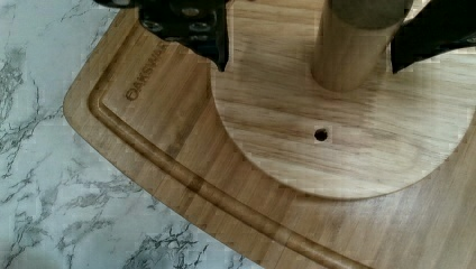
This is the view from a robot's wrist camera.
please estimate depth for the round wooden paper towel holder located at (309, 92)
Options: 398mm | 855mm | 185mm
185mm
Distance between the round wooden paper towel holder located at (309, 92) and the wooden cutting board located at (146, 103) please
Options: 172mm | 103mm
103mm
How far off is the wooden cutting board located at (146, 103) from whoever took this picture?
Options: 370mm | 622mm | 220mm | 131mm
220mm
